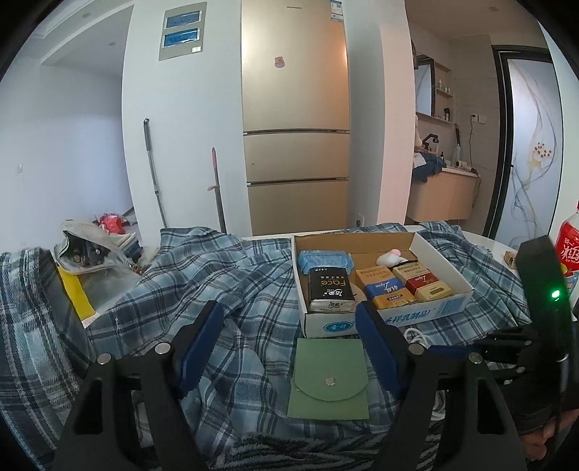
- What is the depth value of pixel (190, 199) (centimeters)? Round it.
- Estimated at 149 cm.
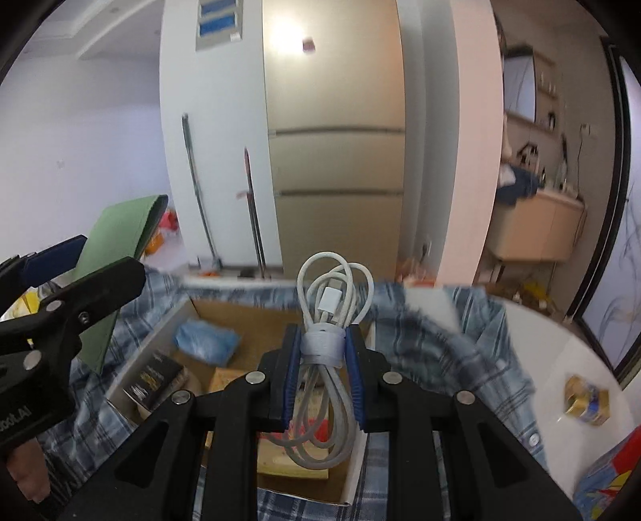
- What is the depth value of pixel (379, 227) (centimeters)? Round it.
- Estimated at 98 cm.
